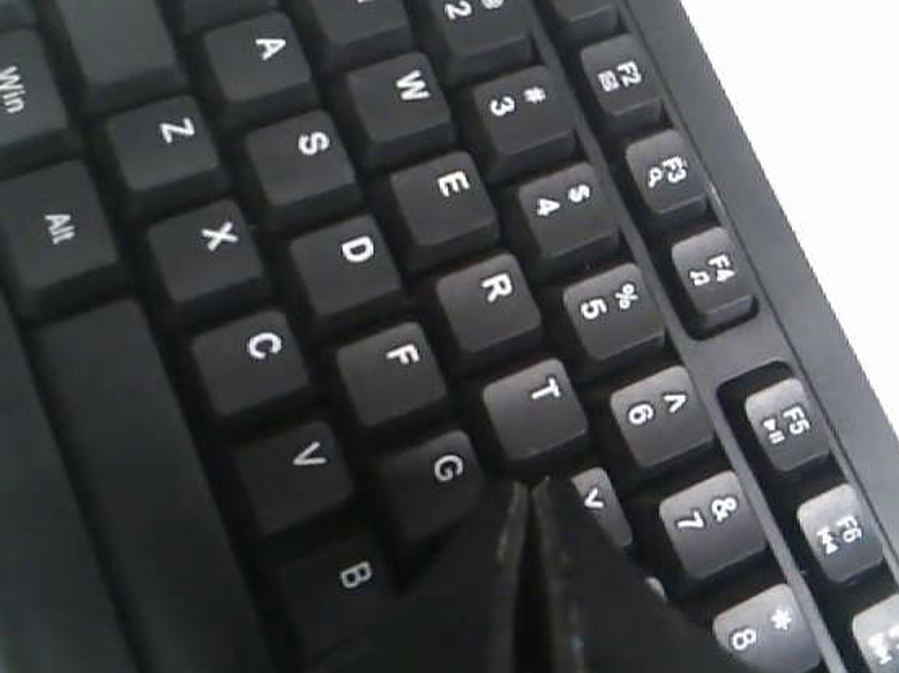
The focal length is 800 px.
The left/right gap between the gripper fingers and the keyboard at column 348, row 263 measures 2.8 cm to the left.
Per the wrist feed, pointing the jaws at the keyboard needs a move up.
The forward distance from the fingertips along the gripper's axis to the keyboard is 2.5 cm.
